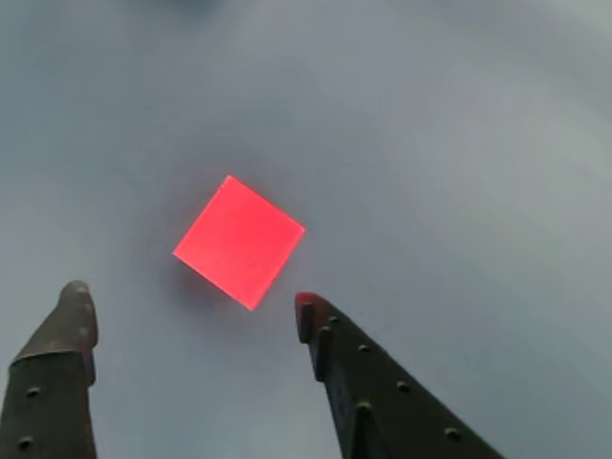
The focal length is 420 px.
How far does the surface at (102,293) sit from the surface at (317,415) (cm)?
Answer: Approx. 10.8 cm.
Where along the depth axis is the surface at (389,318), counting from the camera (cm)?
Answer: Approx. 21.5 cm.
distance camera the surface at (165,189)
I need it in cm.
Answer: Approx. 19.0 cm.
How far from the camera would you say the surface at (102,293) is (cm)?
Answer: Approx. 18.0 cm.
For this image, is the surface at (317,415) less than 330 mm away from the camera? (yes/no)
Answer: Yes.
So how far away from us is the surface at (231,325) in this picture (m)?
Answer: Approx. 0.195 m.
